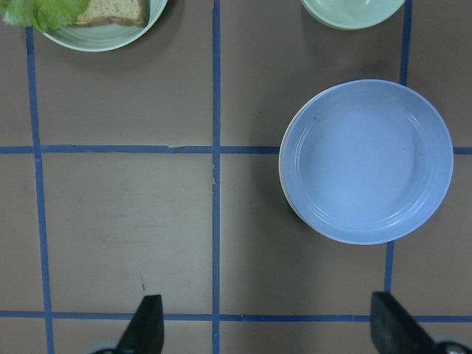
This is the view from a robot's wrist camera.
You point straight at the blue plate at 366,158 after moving 15.7 cm right and 5.3 cm up.
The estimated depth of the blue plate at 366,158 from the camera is 45.1 cm.
